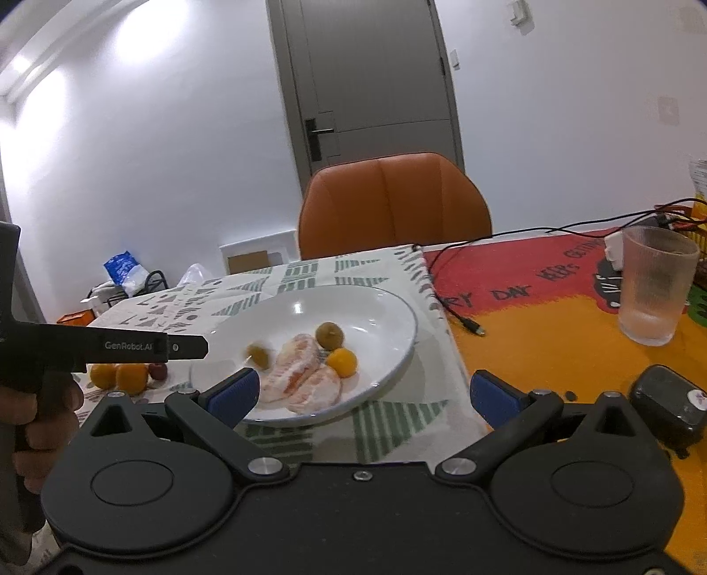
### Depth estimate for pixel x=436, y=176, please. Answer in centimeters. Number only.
81.3

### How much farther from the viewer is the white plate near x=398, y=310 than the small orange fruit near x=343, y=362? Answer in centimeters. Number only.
4.2

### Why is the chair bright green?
The chair isn't green; it is orange-brown.

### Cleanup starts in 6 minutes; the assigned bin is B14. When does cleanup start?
In 6 minutes

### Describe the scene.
A black gripper with blue pads reaches toward a table covered partly by a patterned cloth and partly by a colourful mat. Fruit and other items sit on and around a dish, with a cup and cables to the right. Behind the table are a chair, a pale wall and a closed door.

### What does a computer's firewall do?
It filters network traffic to block unwanted connections.

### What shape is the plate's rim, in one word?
Oval

